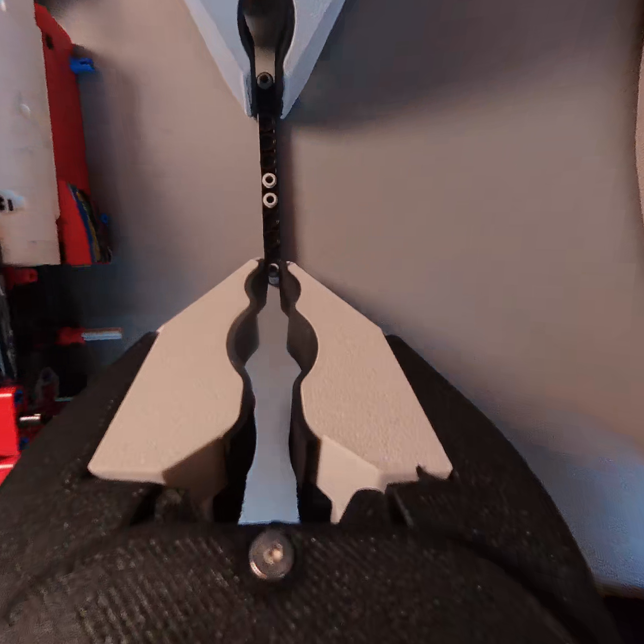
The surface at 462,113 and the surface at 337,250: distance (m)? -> 0.079 metres
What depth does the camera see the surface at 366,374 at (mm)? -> 87 millimetres
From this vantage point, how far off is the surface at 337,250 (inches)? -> 6.5 inches
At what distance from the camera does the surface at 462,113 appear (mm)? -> 165 millimetres
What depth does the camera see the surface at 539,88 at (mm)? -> 168 millimetres
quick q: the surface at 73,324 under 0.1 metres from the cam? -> No
